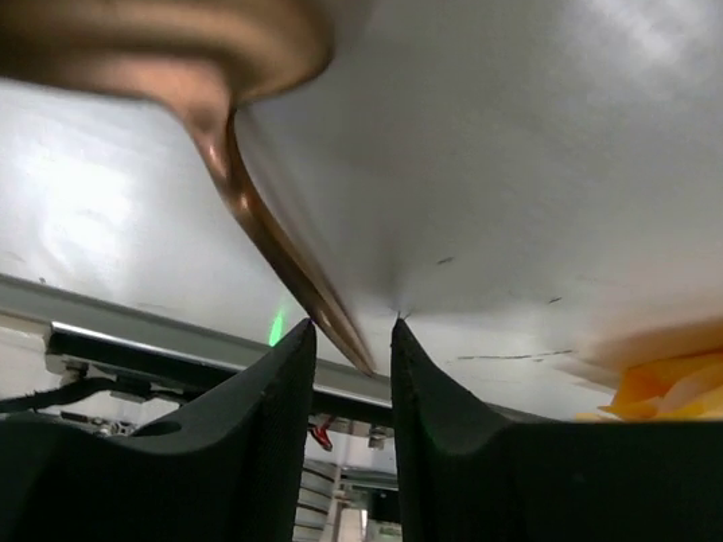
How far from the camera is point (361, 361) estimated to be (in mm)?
209

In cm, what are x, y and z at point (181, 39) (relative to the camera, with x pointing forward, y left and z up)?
(6.4, 2.2, 2.8)

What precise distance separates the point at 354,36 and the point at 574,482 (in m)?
0.054

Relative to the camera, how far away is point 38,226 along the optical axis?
0.443 ft

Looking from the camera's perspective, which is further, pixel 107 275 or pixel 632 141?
pixel 107 275

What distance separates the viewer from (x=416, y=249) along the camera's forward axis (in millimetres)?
114

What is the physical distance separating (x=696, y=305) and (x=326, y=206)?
8.7 centimetres

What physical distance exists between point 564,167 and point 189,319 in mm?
153

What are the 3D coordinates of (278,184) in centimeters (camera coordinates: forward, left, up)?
(9.9, 1.5, 1.6)

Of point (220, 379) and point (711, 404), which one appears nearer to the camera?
point (711, 404)

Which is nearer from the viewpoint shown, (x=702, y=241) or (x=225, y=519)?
(x=225, y=519)

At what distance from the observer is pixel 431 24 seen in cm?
6.0

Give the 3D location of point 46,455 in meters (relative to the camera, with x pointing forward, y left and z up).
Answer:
(0.034, 0.020, -0.012)

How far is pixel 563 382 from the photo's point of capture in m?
0.199

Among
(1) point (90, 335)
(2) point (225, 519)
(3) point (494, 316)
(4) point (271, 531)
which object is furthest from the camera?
(1) point (90, 335)

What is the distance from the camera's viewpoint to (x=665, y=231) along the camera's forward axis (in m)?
0.092

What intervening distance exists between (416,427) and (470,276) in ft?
0.176

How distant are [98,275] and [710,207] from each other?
16.0 centimetres

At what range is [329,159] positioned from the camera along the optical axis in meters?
0.088

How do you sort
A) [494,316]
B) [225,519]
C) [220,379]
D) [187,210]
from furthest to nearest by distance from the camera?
1. [220,379]
2. [494,316]
3. [187,210]
4. [225,519]

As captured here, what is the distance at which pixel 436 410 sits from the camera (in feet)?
0.273

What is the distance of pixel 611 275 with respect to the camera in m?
0.111
